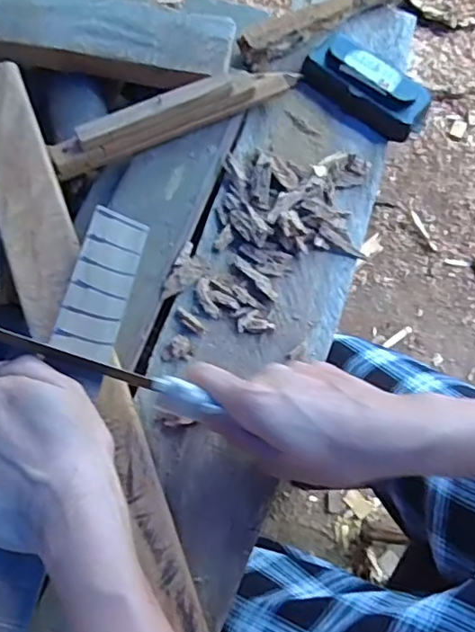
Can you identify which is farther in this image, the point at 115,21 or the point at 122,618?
the point at 115,21

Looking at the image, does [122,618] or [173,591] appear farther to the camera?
[173,591]

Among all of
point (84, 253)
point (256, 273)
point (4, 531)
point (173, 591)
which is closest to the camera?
point (4, 531)

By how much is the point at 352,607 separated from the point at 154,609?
0.797 ft

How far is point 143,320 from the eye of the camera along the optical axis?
416mm

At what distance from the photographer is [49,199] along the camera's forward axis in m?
0.403

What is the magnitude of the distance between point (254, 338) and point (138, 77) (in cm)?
23.8

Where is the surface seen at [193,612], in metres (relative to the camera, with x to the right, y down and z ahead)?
(-0.027, 0.182, 0.337)

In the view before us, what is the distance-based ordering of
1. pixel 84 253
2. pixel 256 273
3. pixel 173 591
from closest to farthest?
1. pixel 173 591
2. pixel 84 253
3. pixel 256 273

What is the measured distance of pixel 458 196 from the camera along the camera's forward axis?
1.241m

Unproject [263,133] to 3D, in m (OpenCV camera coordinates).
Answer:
(0.020, -0.151, 0.478)

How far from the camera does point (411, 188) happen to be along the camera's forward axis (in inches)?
49.69

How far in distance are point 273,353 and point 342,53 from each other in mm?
255

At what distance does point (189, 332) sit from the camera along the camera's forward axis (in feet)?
1.354

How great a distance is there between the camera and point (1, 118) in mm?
419

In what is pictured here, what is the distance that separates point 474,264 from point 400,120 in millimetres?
798

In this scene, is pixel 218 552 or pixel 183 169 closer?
pixel 218 552

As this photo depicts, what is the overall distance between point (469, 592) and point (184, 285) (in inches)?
11.65

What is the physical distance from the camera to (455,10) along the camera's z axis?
4.224 ft

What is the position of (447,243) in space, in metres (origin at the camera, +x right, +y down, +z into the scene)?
(0.433, -0.149, 1.200)

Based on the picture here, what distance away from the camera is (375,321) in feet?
3.745

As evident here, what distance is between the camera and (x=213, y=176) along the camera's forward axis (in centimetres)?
45.6

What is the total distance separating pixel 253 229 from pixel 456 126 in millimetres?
1056
